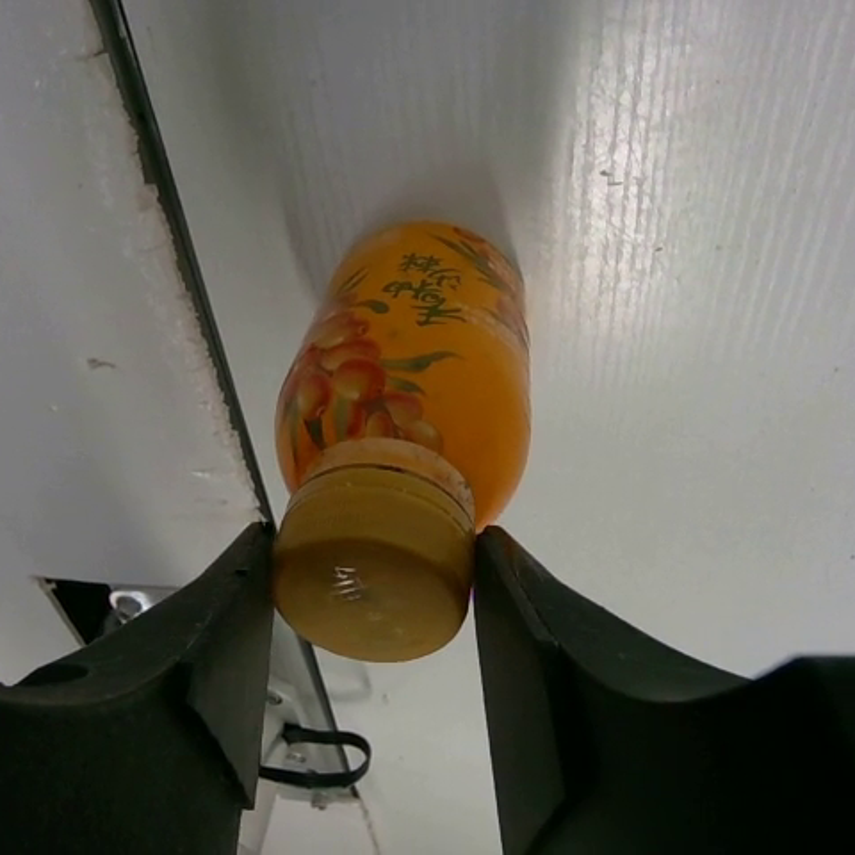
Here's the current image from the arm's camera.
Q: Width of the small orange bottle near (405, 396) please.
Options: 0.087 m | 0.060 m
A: 0.060 m
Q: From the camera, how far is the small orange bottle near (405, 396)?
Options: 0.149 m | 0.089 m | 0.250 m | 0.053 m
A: 0.149 m
